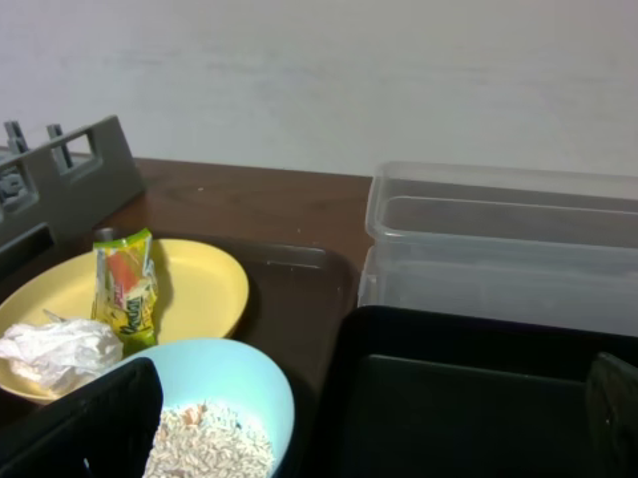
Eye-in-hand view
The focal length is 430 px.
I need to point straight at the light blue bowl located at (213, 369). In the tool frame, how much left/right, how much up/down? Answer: left: 3.8 inches and down: 4.7 inches
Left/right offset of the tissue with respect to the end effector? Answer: left: 7.3 inches
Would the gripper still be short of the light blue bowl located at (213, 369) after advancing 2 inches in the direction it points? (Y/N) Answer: Y
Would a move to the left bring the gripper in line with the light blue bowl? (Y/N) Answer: Y
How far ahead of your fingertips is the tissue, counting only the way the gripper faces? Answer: 5.4 inches
